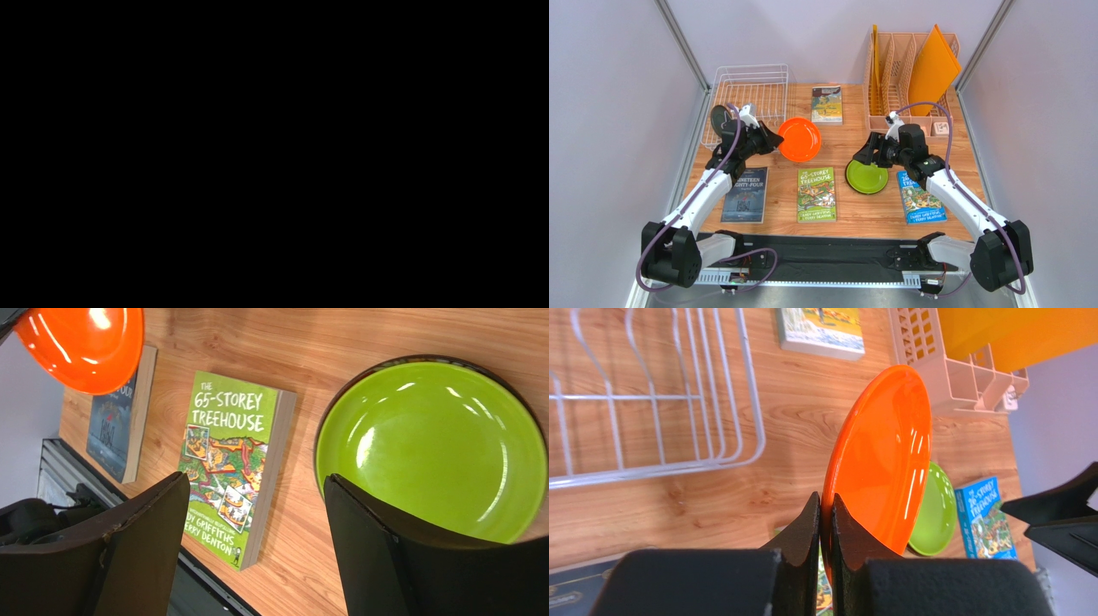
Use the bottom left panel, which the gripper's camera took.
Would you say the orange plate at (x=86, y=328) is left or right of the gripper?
Left
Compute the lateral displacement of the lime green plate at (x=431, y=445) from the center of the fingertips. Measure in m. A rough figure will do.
0.13 metres right
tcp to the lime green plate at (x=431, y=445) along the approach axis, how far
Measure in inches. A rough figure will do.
Approximately 3 inches
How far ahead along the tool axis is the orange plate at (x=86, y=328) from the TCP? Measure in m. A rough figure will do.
Approximately 0.16 metres
